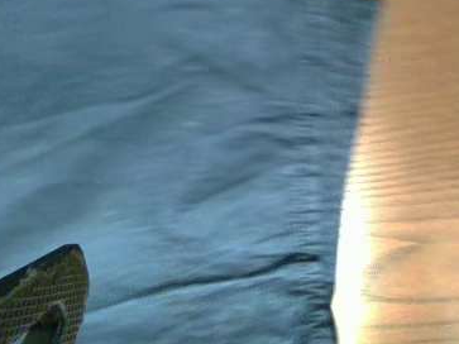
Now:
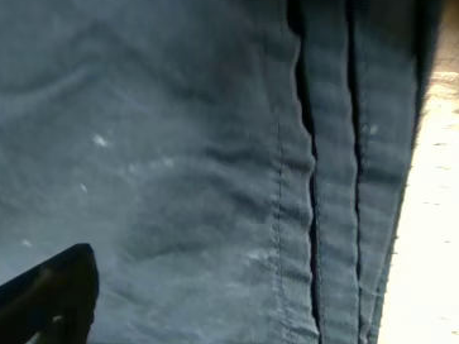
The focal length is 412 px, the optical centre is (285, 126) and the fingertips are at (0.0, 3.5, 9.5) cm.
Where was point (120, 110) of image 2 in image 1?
[206, 103]
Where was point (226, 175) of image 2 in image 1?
[270, 130]
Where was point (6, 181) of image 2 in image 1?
[99, 165]
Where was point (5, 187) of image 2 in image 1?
[98, 170]
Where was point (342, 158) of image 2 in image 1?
[341, 107]
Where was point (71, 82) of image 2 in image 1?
[171, 90]
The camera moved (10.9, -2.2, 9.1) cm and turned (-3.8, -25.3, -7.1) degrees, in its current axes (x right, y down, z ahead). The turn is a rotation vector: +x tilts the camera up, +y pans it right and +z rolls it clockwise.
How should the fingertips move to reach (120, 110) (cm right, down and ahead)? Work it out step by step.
In image 1: (206, 103)
Lens distortion: small
With the camera's turn undone = (206, 103) rotated by (3.8, 25.3, 7.1) degrees = (396, 76)
Disparity in x = 396 - 120 = 276 px
Pixels from centre = 396 - 285 = 111 px
Depth = (focal length * move right - pixels from centre * move ahead) / disparity = (412 * 10.9 - 111 * 9.1) / 276 = (4490.8 - 1010.1) / 276 = 3480.7 / 276 = 12.6 cm
Right of the camera = (x - centre x) * depth / focal length = (120 - 285) * 12.6 / 412 = -5.0 cm
Down from the camera = (y - centre y) * depth / focal length = (110 - 126) * 12.6 / 412 = -0.5 cm
Offset = (right, down, depth) - fingertips = (-5.0, -0.5, 12.6) - (0.0, 3.5, 9.5) = (-5.0, -4.0, 3.1) cm
Between the fingers? no
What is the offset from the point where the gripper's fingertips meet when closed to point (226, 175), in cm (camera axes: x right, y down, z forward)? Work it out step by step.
In image 1: (270, 130)
Lens distortion: small
With the camera's turn undone = (270, 130) rotated by (3.8, 25.3, 7.1) degrees = (463, 111)
Disparity in x = 463 - 226 = 237 px
Pixels from centre = 463 - 285 = 178 px
Depth = (focal length * move right - pixels from centre * move ahead) / disparity = (412 * 10.9 - 178 * 9.1) / 237 = (4490.8 - 1619.8) / 237 = 2871 / 237 = 12.1 cm
Right of the camera = (x - centre x) * depth / focal length = (226 - 285) * 12.1 / 412 = -1.7 cm
Down from the camera = (y - centre y) * depth / focal length = (175 - 126) * 12.1 / 412 = 1.4 cm
Offset = (right, down, depth) - fingertips = (-1.7, 1.4, 12.1) - (0.0, 3.5, 9.5) = (-1.7, -2.1, 2.6) cm
Between the fingers? no
